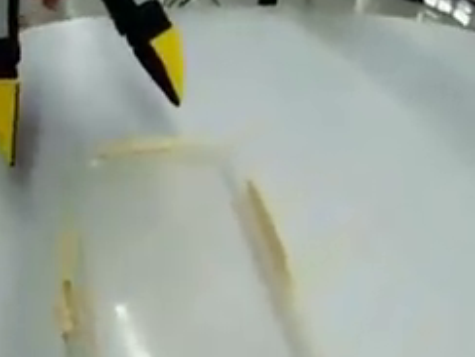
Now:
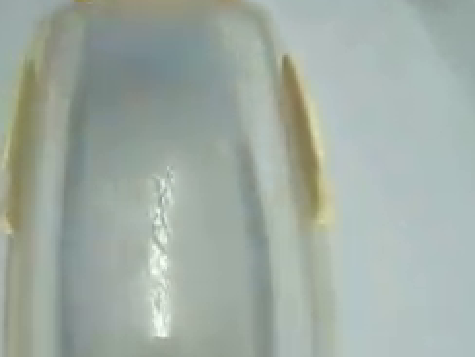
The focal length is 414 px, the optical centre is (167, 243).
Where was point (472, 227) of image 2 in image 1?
[457, 225]
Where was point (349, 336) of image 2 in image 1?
[384, 353]
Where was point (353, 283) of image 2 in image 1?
[369, 302]
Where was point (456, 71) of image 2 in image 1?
[394, 102]
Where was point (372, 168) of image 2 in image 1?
[350, 197]
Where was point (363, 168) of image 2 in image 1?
[341, 199]
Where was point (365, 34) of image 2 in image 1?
[304, 89]
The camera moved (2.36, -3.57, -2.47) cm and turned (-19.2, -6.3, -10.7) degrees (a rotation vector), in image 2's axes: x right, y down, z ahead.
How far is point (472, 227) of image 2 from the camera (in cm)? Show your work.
Same point in image 1: (457, 225)
Lens distortion: too large to triangulate
Estimated depth: about 23.0 cm
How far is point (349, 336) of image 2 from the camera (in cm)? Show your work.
Same point in image 1: (384, 353)
Lens distortion: too large to triangulate
Estimated depth: about 20.8 cm
